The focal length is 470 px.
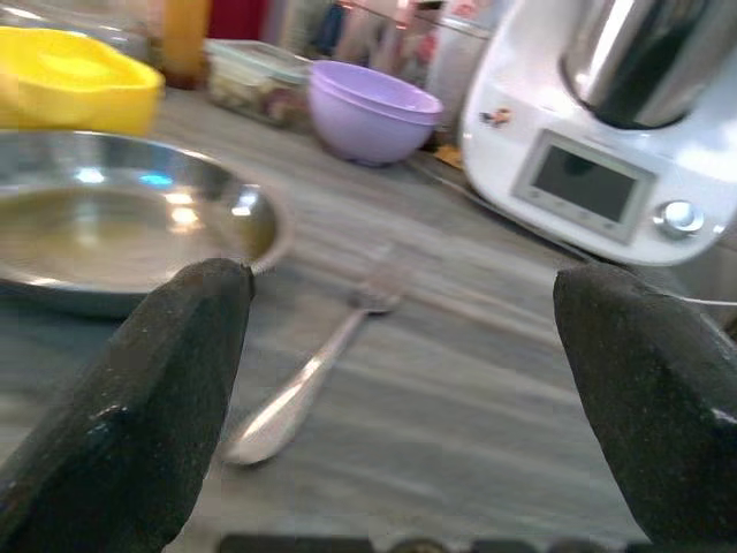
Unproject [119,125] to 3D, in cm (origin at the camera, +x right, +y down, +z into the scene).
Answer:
(-15.1, -8.6, 27.8)

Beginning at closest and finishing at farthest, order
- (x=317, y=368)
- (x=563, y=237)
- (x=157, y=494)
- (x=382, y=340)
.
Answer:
(x=157, y=494) < (x=317, y=368) < (x=382, y=340) < (x=563, y=237)

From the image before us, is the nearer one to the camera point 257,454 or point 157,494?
point 157,494

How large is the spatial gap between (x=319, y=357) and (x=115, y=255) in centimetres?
11.5

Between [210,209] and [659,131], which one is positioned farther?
[659,131]

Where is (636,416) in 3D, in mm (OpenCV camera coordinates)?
(41, 23, 72)

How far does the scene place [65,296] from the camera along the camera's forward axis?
17.0cm

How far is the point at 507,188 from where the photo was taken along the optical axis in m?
0.471

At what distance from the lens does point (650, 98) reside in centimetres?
46.9

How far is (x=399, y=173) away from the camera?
1.707ft

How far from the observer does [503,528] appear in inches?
6.84

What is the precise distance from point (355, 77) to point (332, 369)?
0.408 m

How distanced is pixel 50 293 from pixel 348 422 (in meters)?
0.123

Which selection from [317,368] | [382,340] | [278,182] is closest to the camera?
[317,368]

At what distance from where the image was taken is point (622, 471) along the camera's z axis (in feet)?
0.248

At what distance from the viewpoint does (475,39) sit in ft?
2.040

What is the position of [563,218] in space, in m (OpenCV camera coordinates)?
(0.189, -0.050, 0.461)

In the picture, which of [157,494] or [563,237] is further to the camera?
[563,237]

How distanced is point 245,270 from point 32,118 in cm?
23.5

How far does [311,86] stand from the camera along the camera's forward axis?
47.2 centimetres

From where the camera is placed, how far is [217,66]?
48.8 centimetres

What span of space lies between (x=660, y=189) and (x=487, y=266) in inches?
8.66
